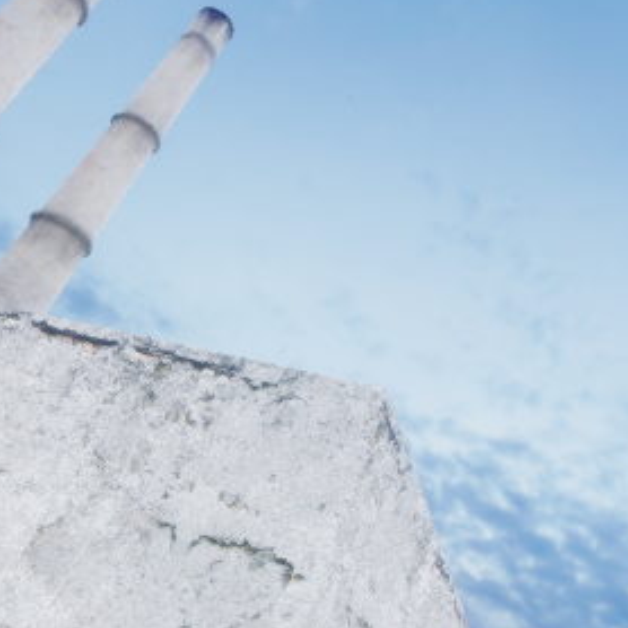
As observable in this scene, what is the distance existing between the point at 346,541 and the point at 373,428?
0.92 meters

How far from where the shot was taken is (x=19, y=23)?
83.6 feet

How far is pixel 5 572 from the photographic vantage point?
6.37m

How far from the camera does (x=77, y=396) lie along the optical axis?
721 cm

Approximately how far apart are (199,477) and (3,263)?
81.5 feet

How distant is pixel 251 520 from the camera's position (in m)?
6.06

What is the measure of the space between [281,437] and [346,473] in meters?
0.69

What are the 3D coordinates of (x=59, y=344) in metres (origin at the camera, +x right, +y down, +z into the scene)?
(-2.56, 0.27, 7.65)

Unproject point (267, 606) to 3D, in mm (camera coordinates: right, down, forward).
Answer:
(-318, 2133, 5654)

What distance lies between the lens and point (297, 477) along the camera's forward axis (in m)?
6.16

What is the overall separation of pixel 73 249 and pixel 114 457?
2447cm

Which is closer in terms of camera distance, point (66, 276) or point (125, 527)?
point (125, 527)

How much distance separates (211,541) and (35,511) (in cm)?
168

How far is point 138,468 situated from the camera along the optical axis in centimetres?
660

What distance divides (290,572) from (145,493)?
1494 mm

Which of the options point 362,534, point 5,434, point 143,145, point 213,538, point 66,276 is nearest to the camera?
point 213,538

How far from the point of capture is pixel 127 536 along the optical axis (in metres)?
6.26

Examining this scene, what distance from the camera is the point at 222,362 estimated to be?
701 cm

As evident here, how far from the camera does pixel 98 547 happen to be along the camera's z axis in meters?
6.28

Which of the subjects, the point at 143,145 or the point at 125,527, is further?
the point at 143,145

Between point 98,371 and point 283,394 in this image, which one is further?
point 98,371

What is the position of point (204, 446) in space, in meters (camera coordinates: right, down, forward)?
(-0.93, 1.12, 6.55)

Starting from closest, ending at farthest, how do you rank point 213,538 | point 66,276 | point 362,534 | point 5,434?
1. point 213,538
2. point 362,534
3. point 5,434
4. point 66,276
